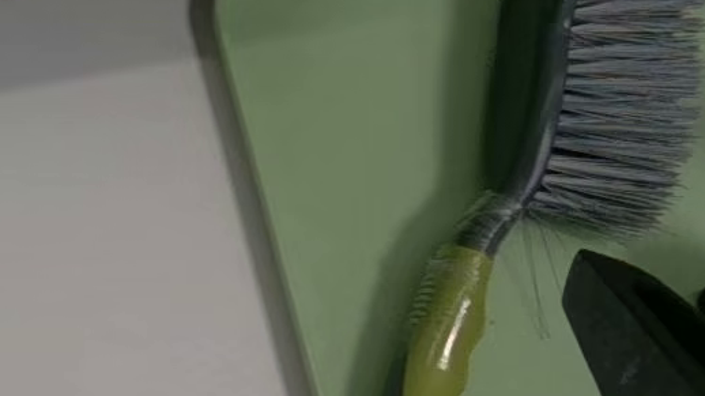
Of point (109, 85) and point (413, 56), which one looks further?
point (413, 56)

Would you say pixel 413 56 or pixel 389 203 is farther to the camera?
pixel 413 56

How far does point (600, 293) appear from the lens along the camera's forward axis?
0.395 ft

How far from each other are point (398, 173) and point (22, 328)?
17.3 cm

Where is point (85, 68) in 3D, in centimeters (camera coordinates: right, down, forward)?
(-11.2, -5.5, 36.2)

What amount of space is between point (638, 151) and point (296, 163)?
0.139 meters

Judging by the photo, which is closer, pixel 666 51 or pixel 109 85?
pixel 109 85

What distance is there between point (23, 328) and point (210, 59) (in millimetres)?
142

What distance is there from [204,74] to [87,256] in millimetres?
96

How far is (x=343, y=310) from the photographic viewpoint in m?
0.366

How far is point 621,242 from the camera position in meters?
0.422

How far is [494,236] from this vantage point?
36.6cm

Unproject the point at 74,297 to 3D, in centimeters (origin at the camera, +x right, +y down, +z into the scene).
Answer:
(-10.9, 3.8, 33.1)

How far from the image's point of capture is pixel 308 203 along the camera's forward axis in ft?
1.234

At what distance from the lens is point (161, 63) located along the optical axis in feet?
1.232

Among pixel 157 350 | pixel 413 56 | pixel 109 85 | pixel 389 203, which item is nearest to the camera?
pixel 157 350

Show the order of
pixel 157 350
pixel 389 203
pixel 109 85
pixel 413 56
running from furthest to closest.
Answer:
pixel 413 56 > pixel 389 203 > pixel 109 85 > pixel 157 350

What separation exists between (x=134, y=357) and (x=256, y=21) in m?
0.158

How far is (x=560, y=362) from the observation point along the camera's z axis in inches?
15.49

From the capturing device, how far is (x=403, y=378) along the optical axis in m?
0.344

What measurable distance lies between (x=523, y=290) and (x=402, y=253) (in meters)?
0.056

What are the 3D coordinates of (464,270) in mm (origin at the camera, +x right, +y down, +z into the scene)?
(42, 29, 356)

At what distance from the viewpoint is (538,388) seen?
1.267 feet
